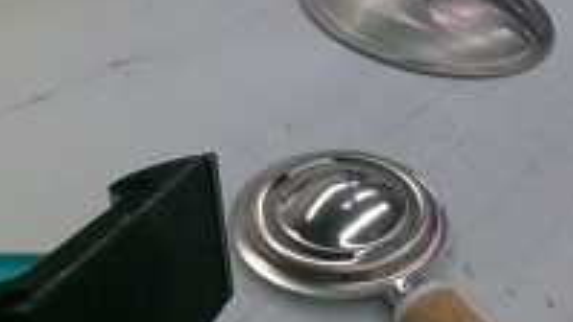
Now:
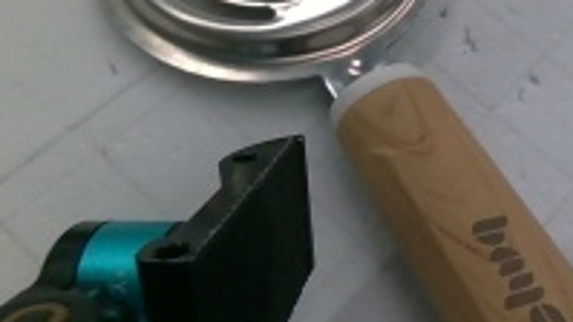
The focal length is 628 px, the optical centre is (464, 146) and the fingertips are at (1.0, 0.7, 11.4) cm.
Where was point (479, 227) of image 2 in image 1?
out of view
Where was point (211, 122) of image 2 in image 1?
out of view
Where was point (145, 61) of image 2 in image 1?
[267, 289]
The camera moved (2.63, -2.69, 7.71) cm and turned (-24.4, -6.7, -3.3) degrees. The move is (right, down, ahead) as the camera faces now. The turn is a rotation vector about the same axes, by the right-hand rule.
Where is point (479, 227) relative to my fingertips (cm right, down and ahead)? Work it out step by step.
In image 1: out of view, so can't triangulate
Depth by eye ≈ 10.1 cm
Right of the camera = (x - centre x) × depth / focal length = (479 - 464) × 10.1 / 628 = 0.2 cm
Down from the camera = (y - centre y) × depth / focal length = (227 - 146) × 10.1 / 628 = 1.3 cm
From the fingertips = (right, down, depth) - fingertips = (0.2, 1.3, 10.1) - (1.0, 0.7, 11.4) = (-0.8, 0.6, -1.3) cm
Between the fingers? yes
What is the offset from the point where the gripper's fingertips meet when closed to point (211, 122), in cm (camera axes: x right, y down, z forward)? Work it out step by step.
In image 1: out of view, so can't triangulate
Depth by eye ≈ 12.2 cm
Right of the camera = (x - centre x) × depth / focal length = (211 - 464) × 12.2 / 628 = -4.9 cm
Down from the camera = (y - centre y) × depth / focal length = (122 - 146) × 12.2 / 628 = -0.5 cm
From the fingertips = (right, down, depth) - fingertips = (-4.9, -0.5, 12.2) - (1.0, 0.7, 11.4) = (-5.9, -1.2, 0.8) cm
Between the fingers? no
